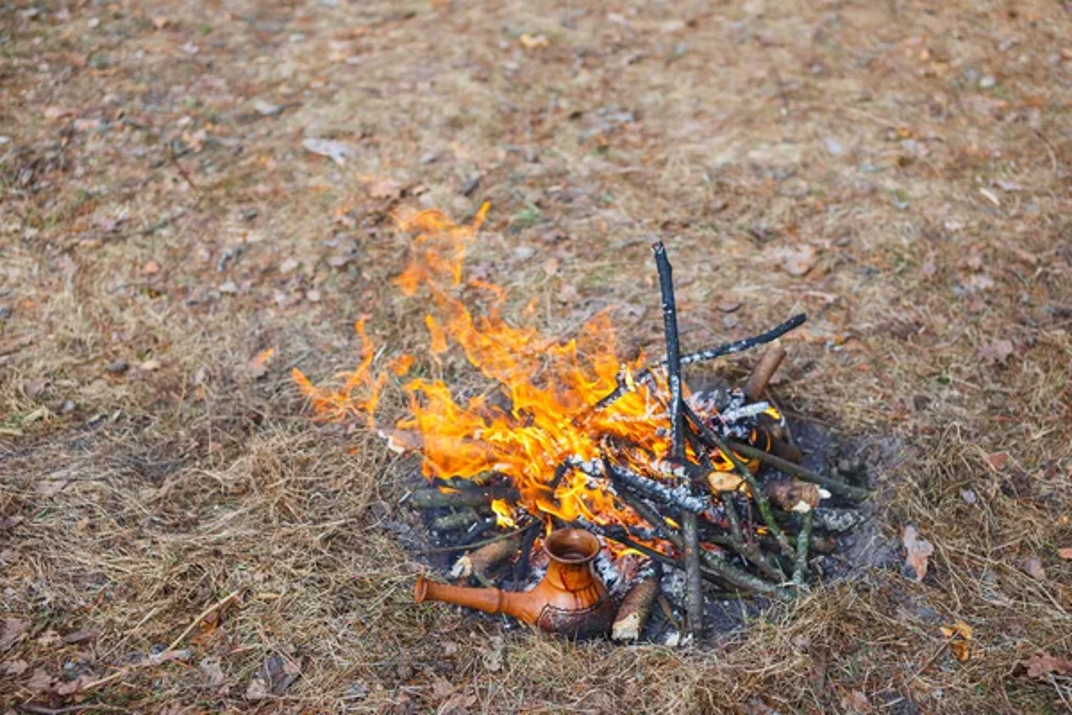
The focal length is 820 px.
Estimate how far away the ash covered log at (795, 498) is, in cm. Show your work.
Opposite edges: (767, 487), (830, 498)
True size ≈ 30.0 cm
Size in pixels = √((830 - 767)² + (498 - 487)²) = 64 px
Depth = focal length × true size / size in pixels = 820 × 30.0 / 64 = 384.4 cm
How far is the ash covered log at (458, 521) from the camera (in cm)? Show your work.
Opposite edges: (430, 526), (479, 515)
True size ≈ 24.2 cm
Size in pixels = √((479 - 430)² + (526 - 515)²) = 50 px
Depth = focal length × true size / size in pixels = 820 × 24.2 / 50 = 396.9 cm
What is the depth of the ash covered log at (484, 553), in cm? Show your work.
Opposite edges: (449, 576), (520, 543)
True size ≈ 36.1 cm
Size in pixels = √((520 - 449)² + (576 - 543)²) = 78 px
Depth = focal length × true size / size in pixels = 820 × 36.1 / 78 = 379.5 cm
